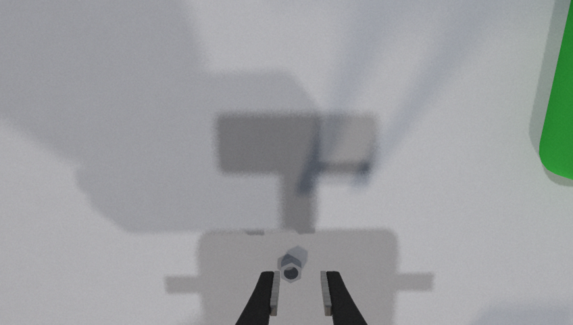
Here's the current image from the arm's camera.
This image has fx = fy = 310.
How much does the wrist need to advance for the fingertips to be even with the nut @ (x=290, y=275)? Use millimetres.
Still 21 mm.
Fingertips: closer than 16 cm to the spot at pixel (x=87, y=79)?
Yep.
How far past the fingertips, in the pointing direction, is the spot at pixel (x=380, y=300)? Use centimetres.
2.6 cm from the fingertips.
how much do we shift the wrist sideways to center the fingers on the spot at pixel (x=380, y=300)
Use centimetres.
4.0 cm right or so.
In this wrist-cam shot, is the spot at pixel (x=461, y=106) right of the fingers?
Yep.
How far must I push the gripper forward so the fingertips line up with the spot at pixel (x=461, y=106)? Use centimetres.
2.2 cm forward.
